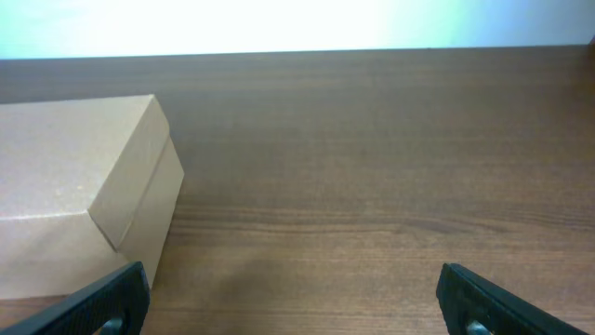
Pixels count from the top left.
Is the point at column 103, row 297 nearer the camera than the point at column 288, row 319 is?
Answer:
yes
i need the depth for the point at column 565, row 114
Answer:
402mm
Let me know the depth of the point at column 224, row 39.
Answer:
574mm
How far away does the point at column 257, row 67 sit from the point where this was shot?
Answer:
537mm
